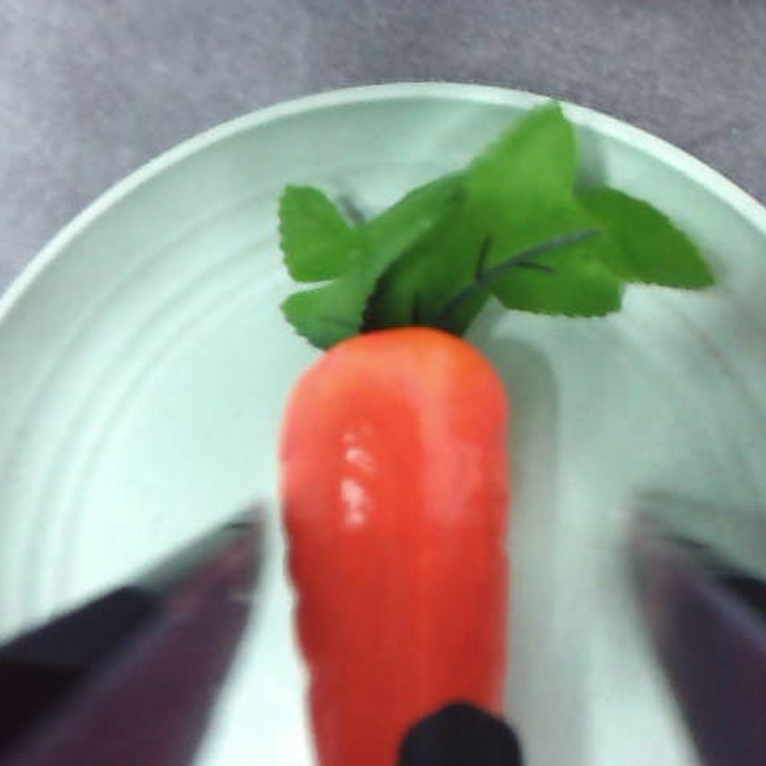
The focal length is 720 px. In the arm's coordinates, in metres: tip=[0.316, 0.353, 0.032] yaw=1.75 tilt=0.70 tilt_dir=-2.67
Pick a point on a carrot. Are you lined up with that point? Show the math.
Carrot: pixel (396, 513)
Spot straight below the gripper: (447, 519)
Gap right in the image: about -0.003 m
Gap up in the image: about -0.001 m
Image right, in the arm's axes = (cos(yaw), sin(yaw)) = (cos(1.75), sin(1.75)) = (-0.178, 0.984)
Image up, in the arm's axes = (-sin(yaw), cos(yaw)) = (-0.984, -0.178)
Move = gap right * image right + gap up * image up = -0.003 * (-0.178, 0.984) + (-0.001) * (-0.984, -0.178) = (0.002, -0.003) m
Target = tip + move = (0.316, 0.353) + (0.002, -0.003) = (0.318, 0.350) m
Distance to move = sqrt(0.002^2 + (-0.003)^2) = 0.004 m
Lined up (within 0.02 m)? 0.004 < 0.02, so yes
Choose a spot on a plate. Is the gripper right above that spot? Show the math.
Plate: pixel (101, 399)
Spot straight below the gripper: (447, 519)
Gap right in the image: about -0.087 m
Gap up in the image: about 0.030 m
Image right, in the arm's axes = (cos(yaw), sin(yaw)) = (cos(1.75), sin(1.75)) = (-0.178, 0.984)
Image up, in the arm's axes = (-sin(yaw), cos(yaw)) = (-0.984, -0.178)
Move = gap right * image right + gap up * image up = -0.087 * (-0.178, 0.984) + 0.030 * (-0.984, -0.178) = (-0.014, -0.091) m
Target = tip + move = (0.316, 0.353) + (-0.014, -0.091) = (0.302, 0.262) m
Distance to move = sqrt((-0.014)^2 + (-0.091)^2) = 0.092 m
Lined up (within 0.02 m)? 0.092 >= 0.02, so no
